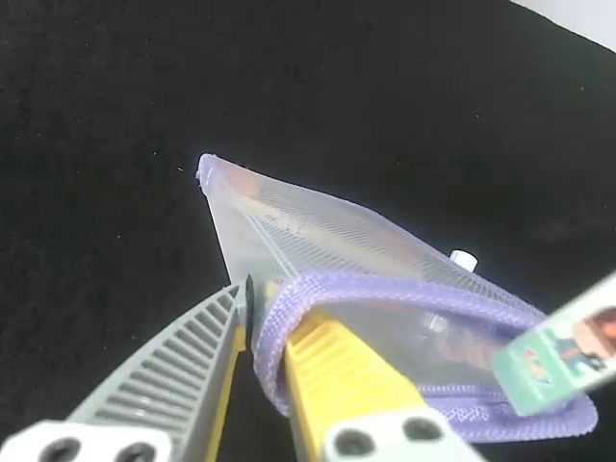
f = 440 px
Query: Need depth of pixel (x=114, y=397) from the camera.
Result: Around 9 cm
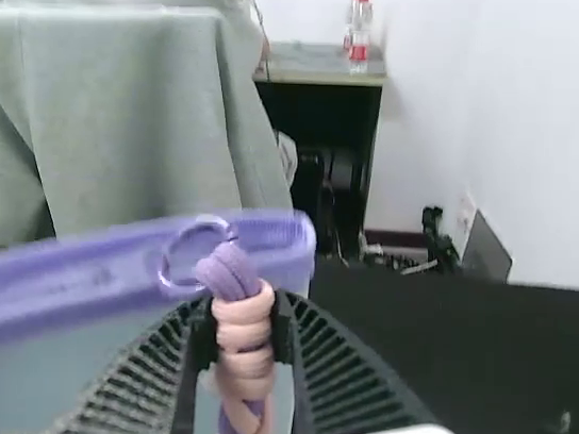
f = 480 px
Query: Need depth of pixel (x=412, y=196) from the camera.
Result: Around 170 cm
